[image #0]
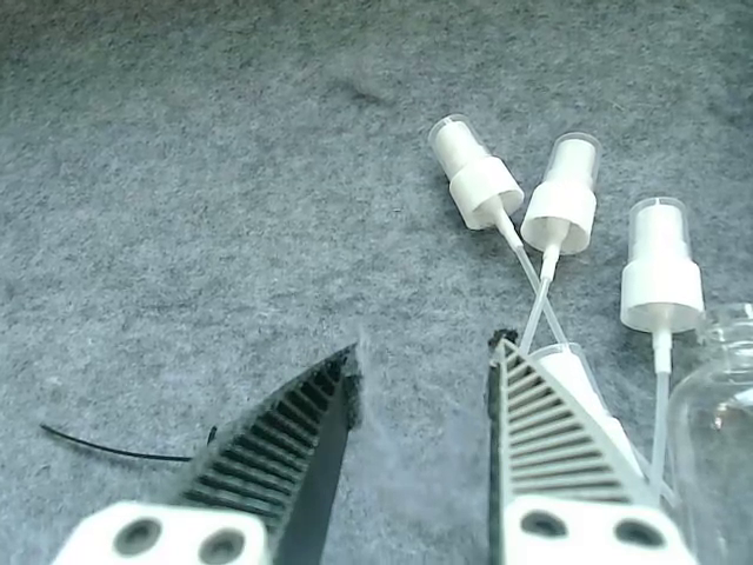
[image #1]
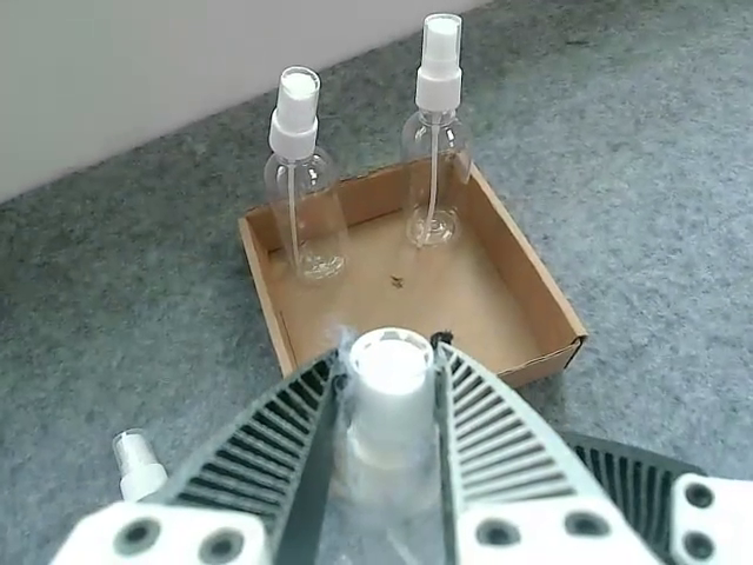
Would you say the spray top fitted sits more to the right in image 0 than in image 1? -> Yes.
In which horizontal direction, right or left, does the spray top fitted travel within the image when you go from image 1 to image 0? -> Right.
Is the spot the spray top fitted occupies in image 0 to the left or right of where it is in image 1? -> Right.
